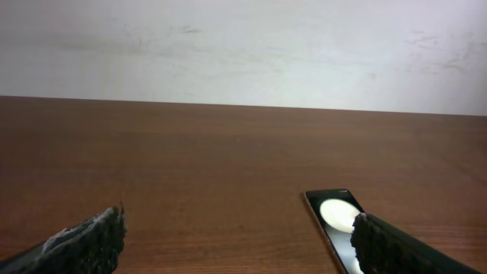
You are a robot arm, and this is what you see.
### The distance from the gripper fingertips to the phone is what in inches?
Close to 9.8 inches.

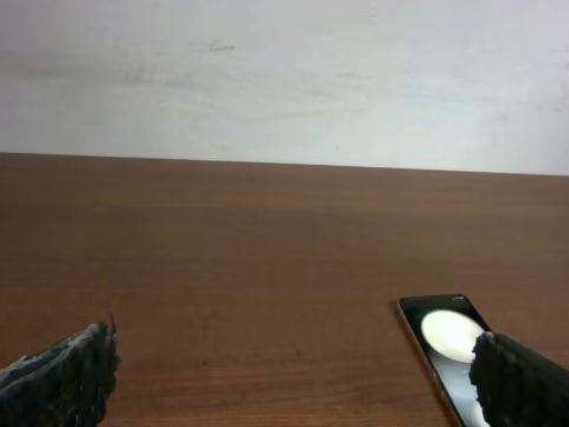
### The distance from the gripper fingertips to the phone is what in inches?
Close to 9.7 inches.

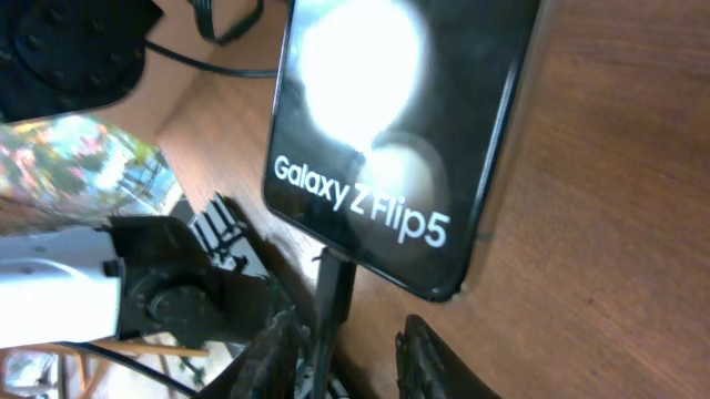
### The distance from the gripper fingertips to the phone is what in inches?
Close to 2.5 inches.

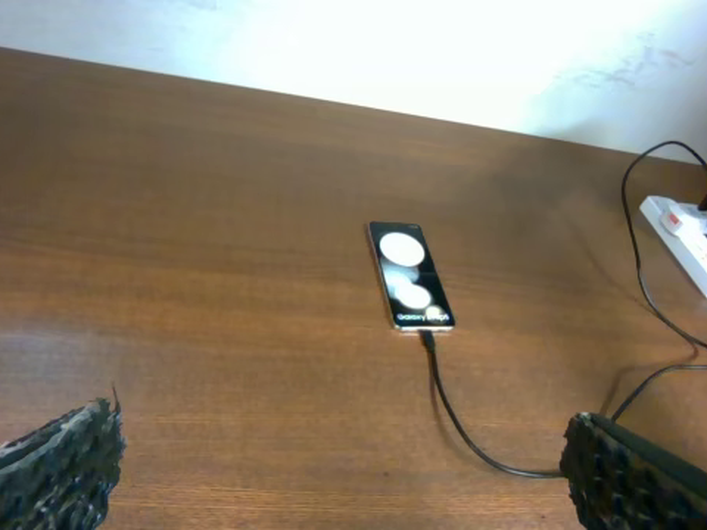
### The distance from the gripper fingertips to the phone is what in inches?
Close to 17.2 inches.

